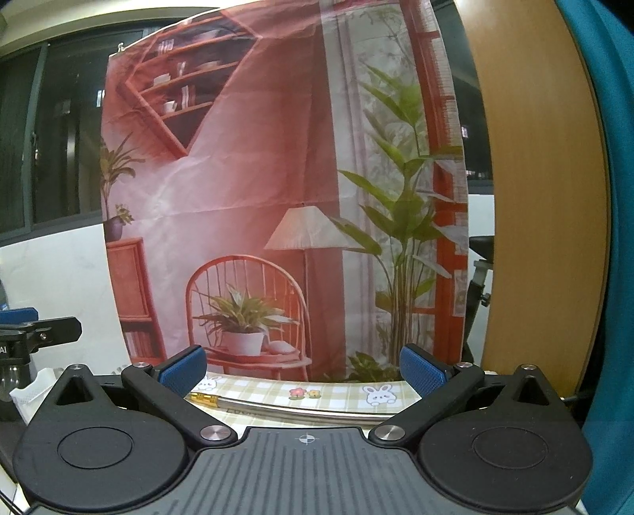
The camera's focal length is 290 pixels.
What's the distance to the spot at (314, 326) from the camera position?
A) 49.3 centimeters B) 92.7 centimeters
B
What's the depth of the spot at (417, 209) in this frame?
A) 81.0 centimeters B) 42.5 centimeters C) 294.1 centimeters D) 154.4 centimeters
A
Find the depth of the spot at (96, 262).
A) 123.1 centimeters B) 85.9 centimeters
A
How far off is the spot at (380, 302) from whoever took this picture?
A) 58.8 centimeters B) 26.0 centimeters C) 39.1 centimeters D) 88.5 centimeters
D
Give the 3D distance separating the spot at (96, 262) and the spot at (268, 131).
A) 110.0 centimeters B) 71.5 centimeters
A
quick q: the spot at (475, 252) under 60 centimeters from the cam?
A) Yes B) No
B
